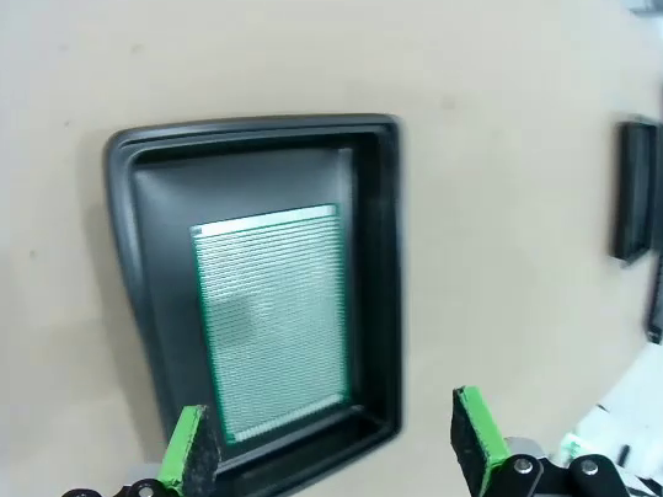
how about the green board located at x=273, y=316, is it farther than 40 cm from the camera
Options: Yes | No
No
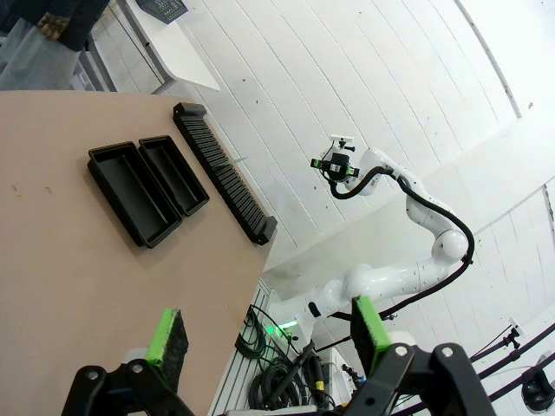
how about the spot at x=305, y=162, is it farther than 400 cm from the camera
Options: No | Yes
No
